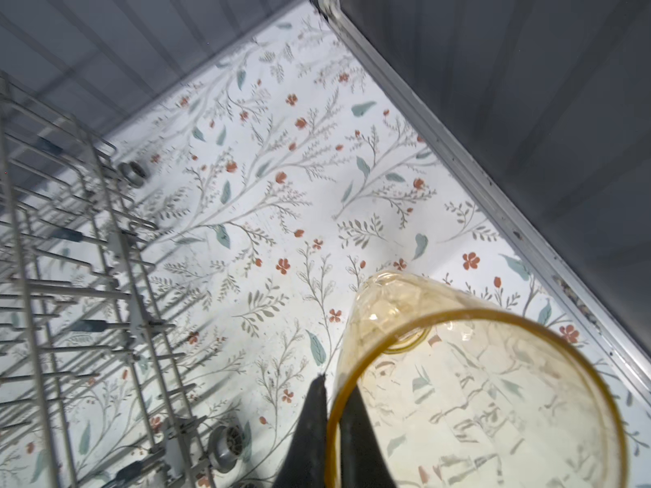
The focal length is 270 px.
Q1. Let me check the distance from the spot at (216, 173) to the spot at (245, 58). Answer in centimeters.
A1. Approx. 17.5 cm

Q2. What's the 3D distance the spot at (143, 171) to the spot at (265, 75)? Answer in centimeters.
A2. Approx. 20.9 cm

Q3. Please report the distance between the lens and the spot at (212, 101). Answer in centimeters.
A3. Approx. 40.0 cm

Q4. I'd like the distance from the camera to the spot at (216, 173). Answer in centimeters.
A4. Approx. 36.7 cm

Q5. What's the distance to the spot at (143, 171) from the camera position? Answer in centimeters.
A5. Approx. 38.1 cm

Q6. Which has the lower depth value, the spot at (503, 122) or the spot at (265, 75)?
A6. The spot at (503, 122)

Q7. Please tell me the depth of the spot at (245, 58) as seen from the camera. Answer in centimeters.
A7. Approx. 40.6 cm

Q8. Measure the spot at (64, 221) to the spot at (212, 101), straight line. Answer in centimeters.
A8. Approx. 26.3 cm

